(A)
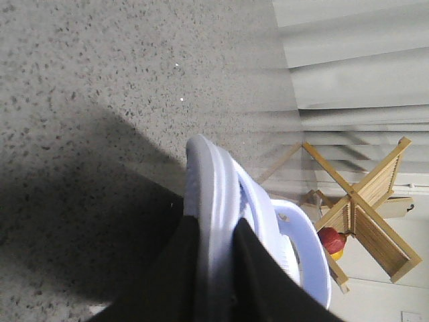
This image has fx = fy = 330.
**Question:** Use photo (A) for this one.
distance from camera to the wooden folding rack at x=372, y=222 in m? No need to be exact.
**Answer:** ~0.89 meters

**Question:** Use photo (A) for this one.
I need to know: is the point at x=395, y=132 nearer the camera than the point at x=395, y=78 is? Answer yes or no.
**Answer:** no

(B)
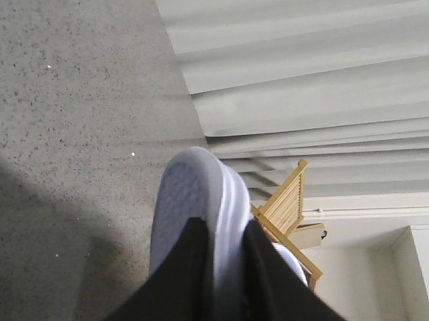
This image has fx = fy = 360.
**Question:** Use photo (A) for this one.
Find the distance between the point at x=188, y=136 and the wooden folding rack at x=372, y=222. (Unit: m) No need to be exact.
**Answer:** ~0.78 meters

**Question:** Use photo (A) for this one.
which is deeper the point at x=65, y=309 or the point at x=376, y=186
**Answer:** the point at x=376, y=186

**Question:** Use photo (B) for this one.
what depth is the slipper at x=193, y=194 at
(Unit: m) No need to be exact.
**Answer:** ~0.13 meters

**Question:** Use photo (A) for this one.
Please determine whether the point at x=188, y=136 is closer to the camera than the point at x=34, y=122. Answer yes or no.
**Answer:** no

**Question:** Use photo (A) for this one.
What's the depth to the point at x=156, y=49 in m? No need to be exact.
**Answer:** ~0.24 meters

